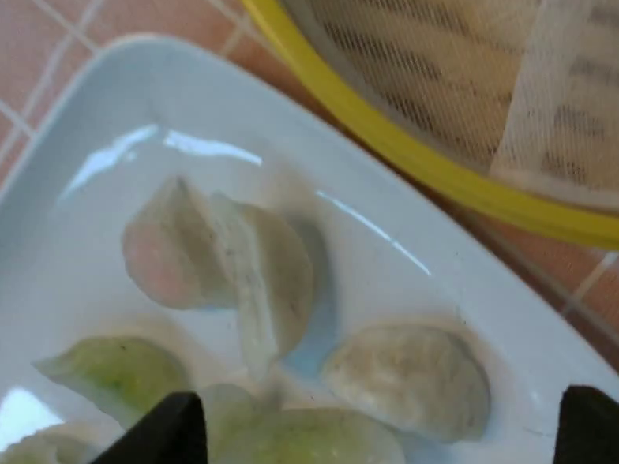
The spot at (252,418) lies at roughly 23.7 cm from the camera.
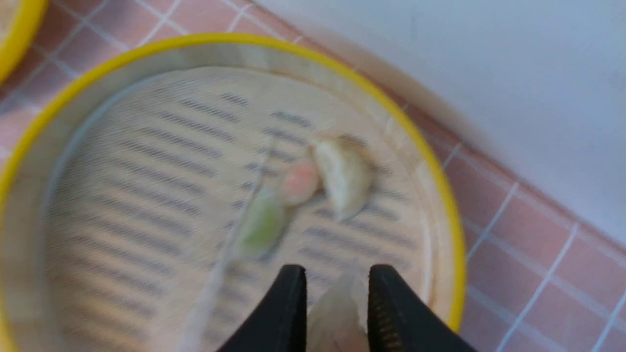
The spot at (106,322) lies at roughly 27.8 cm from the camera.
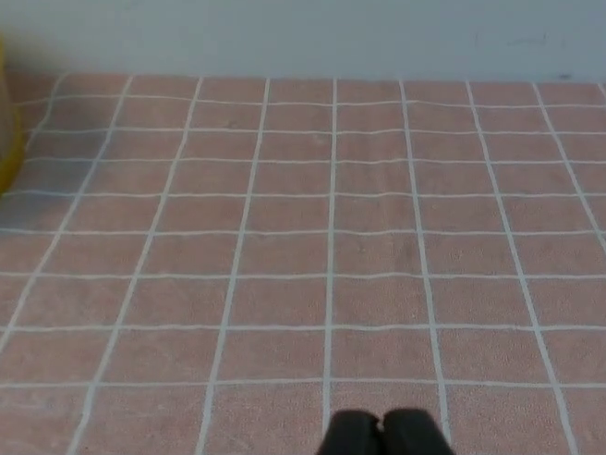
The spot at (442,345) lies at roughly 35.9 cm from the camera.
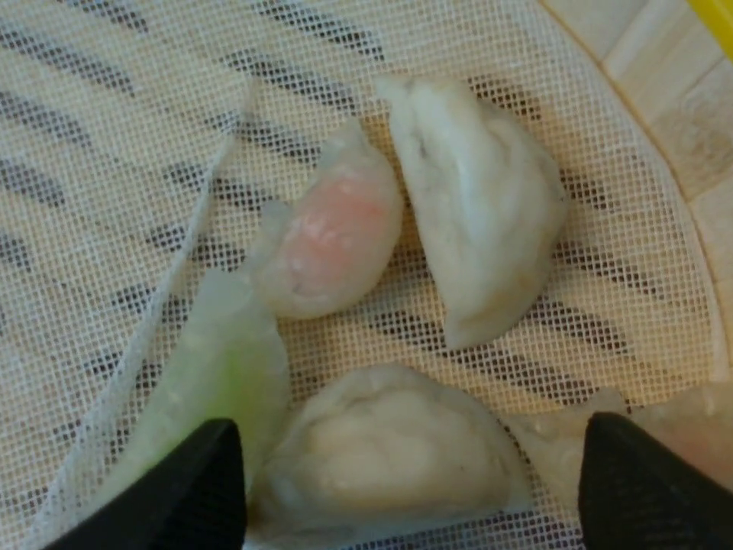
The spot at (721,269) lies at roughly 13.9 cm from the camera.
